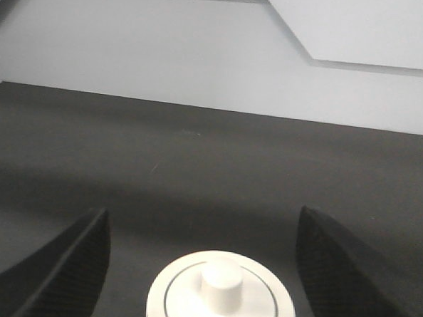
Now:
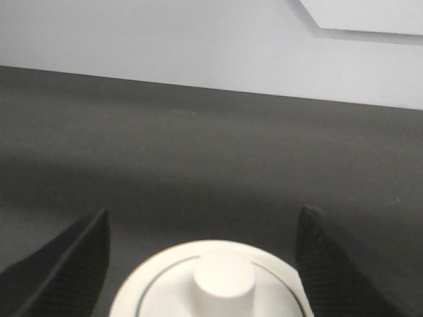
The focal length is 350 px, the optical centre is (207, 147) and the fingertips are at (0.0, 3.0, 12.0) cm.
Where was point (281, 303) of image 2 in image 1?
[261, 296]
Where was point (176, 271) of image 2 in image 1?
[188, 272]
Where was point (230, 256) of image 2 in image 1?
[227, 262]
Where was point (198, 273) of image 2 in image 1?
[204, 273]
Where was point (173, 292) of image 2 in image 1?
[187, 286]
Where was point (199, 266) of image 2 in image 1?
[205, 268]
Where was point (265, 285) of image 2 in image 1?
[251, 283]
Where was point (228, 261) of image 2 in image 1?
[226, 265]
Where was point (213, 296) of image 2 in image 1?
[215, 288]
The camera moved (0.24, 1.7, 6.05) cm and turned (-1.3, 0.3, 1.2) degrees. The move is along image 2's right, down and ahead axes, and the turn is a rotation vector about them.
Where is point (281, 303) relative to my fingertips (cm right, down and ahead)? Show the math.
Match in image 1: (261, 296)
Lens distortion: small
Without the rotation = (261, 296) rotated by (1.3, -0.3, -1.2) degrees = (262, 285)
Disparity in x = 262 - 281 = -19 px
Pixels from centre = 262 - 207 = 55 px
Depth = (focal length × move right - pixels from centre × move ahead) / disparity = (350 × 0.24 - 55 × 6.05) / (-19) = (84 - 332.75) / (-19) = -248.75 / (-19) = 13.1 cm
Right of the camera = (x - centre x) × depth / focal length = (281 - 207) × 13.1 / 350 = 2.8 cm
Down from the camera = (y - centre y) × depth / focal length = (303 - 147) × 13.1 / 350 = 5.8 cm
From the fingertips = (right, down, depth) - fingertips = (2.8, 5.8, 13.1) - (0.0, 3.0, 12.0) = (2.8, 2.8, 1.1) cm
Between the fingers? no
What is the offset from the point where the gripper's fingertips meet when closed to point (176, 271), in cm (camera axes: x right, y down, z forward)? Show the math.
Match in image 1: (188, 272)
Lens distortion: small
Without the rotation = (188, 272) rotated by (1.3, -0.3, -1.2) degrees = (189, 264)
Disparity in x = 189 - 176 = 13 px
Pixels from centre = 189 - 207 = -18 px
Depth = (focal length × move right - pixels from centre × move ahead) / disparity = (350 × 0.24 - (-18) × 6.05) / 13 = (84 - (-108.9)) / 13 = 192.9 / 13 = 14.8 cm
Right of the camera = (x - centre x) × depth / focal length = (176 - 207) × 14.8 / 350 = -1.3 cm
Down from the camera = (y - centre y) × depth / focal length = (271 - 147) × 14.8 / 350 = 5.2 cm
From the fingertips = (right, down, depth) - fingertips = (-1.3, 5.2, 14.8) - (0.0, 3.0, 12.0) = (-1.3, 2.2, 2.8) cm
Between the fingers? no
